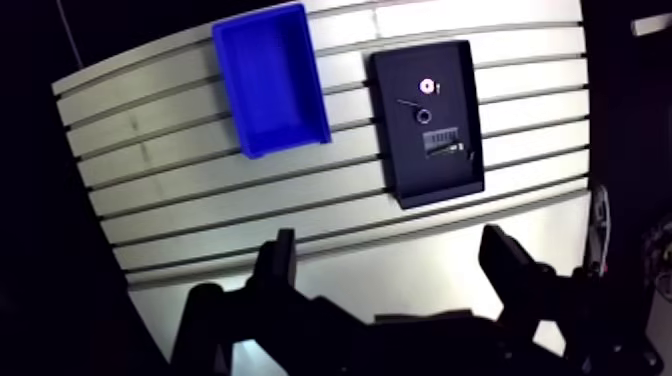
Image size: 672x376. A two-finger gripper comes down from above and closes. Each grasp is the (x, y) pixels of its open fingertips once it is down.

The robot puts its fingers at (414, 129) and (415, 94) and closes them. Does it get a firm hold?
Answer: Yes

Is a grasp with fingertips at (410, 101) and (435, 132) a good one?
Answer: No

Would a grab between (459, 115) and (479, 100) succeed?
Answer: Yes

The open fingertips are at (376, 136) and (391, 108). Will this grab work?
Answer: No

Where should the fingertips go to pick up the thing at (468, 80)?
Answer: [[458, 125], [483, 118]]

